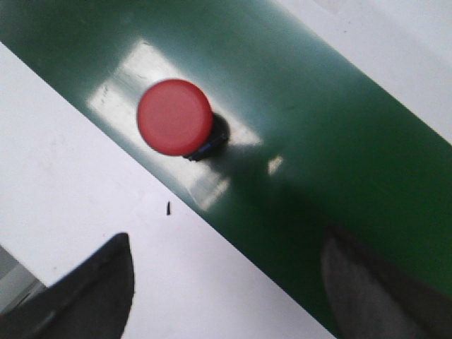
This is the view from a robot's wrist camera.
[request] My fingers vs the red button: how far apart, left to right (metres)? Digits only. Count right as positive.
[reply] -0.023
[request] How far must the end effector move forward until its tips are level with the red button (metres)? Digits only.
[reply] 0.039
